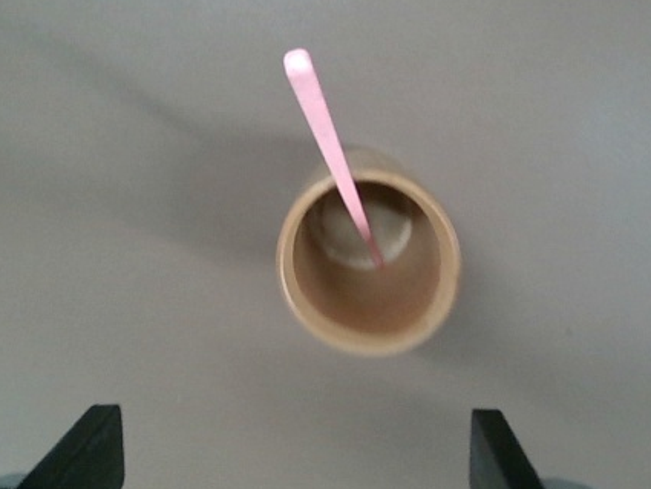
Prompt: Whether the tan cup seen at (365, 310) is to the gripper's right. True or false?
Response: true

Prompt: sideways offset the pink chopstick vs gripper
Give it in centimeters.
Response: left: 0.1cm

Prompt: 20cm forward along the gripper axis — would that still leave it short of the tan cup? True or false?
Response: false

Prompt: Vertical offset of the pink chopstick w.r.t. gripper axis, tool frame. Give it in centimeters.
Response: up: 9.8cm

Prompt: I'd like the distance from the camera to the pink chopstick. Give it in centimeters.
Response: 16.5cm

